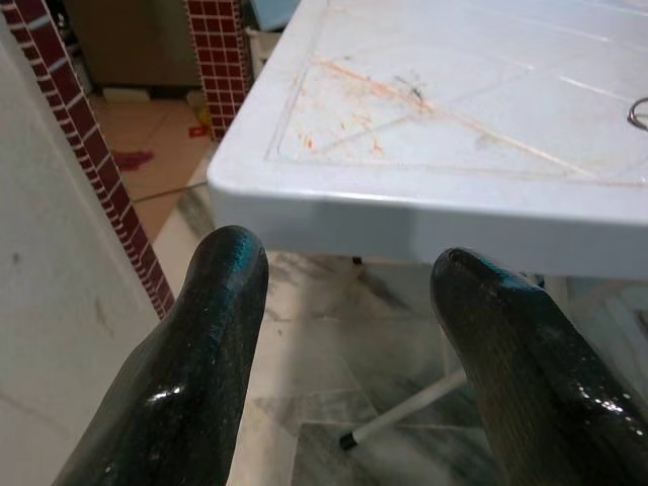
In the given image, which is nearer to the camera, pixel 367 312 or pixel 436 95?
pixel 436 95

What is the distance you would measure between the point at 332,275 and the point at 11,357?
722 mm

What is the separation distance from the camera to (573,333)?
0.066 metres

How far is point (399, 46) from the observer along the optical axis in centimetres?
38.5

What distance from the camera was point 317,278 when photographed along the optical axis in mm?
1110

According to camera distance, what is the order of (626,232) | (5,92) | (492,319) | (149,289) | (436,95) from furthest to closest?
(149,289) → (5,92) → (436,95) → (626,232) → (492,319)

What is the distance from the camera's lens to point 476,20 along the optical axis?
17.42 inches

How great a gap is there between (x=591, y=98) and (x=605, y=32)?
6.80 inches

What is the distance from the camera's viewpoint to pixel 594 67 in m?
0.352

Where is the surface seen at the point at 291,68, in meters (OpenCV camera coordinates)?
(-0.032, -0.145, 0.342)

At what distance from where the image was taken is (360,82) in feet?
1.065

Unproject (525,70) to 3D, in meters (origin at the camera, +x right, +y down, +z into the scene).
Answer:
(0.168, -0.146, 0.347)

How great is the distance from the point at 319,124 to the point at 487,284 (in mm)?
218

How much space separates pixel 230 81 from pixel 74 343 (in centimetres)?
100.3

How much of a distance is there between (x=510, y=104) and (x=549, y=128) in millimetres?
37

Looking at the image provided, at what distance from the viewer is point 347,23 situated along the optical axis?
0.429 meters

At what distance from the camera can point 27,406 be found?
0.572m

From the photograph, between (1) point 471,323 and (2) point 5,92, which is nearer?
(1) point 471,323

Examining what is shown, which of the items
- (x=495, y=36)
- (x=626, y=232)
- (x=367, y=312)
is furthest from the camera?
(x=367, y=312)

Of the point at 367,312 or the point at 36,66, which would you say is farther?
the point at 367,312

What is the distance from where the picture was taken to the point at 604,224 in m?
0.218

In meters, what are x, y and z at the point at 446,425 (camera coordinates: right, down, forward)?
(0.244, 0.385, 0.850)

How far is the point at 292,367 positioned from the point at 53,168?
1.998ft
